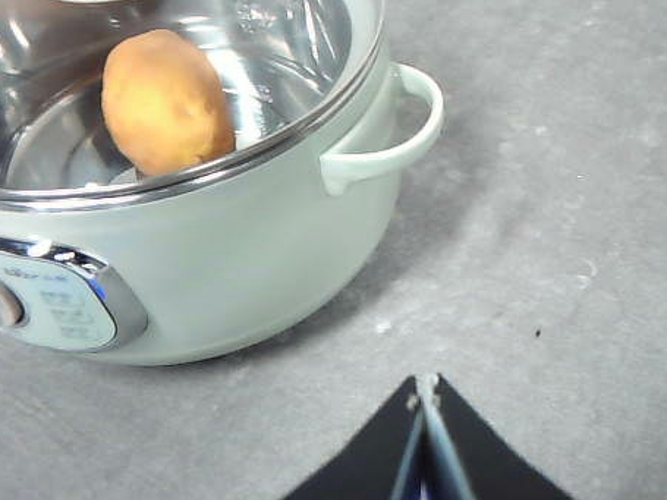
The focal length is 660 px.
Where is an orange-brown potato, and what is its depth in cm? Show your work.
Location: (164, 104)
Edges: (104, 118), (221, 83)
Size in pixels = sqrt((221 - 104)**2 + (118 - 83)**2) = 122 px
True size ~ 6.0 cm
Distance from the camera = focal length * true size / size in pixels = 660 * 6.0 / 122 = 32.5 cm
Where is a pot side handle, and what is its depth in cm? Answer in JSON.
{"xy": [343, 167], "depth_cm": 28.0}
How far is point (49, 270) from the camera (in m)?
0.257
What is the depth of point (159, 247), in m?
0.261
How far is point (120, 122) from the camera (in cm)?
32.9
